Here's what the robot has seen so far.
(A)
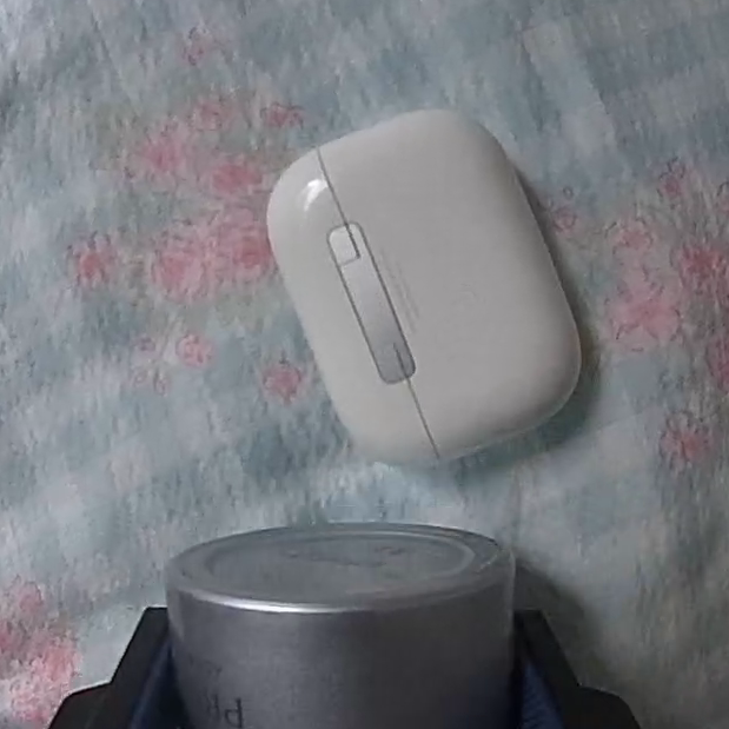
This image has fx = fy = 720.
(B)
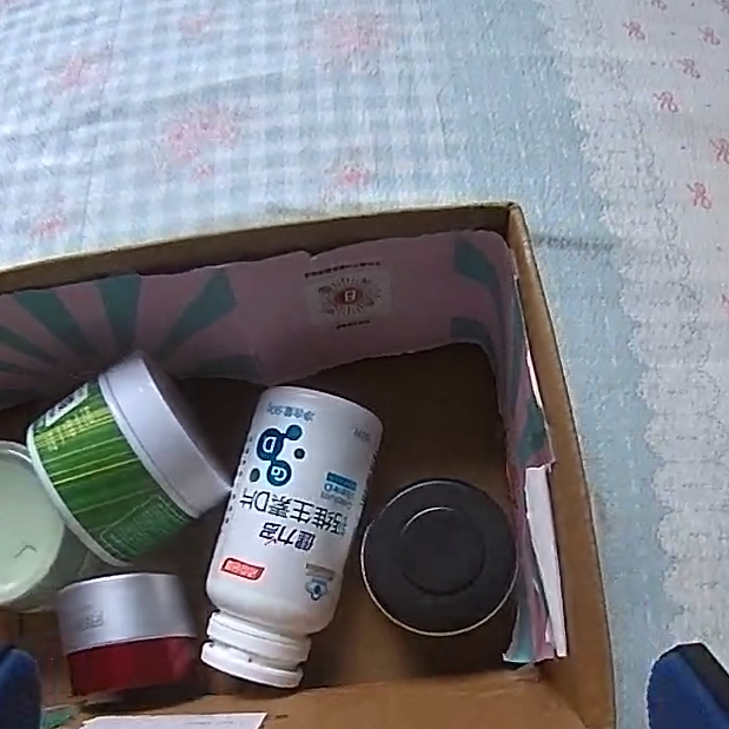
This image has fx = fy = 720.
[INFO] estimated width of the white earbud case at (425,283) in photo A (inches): 1.7
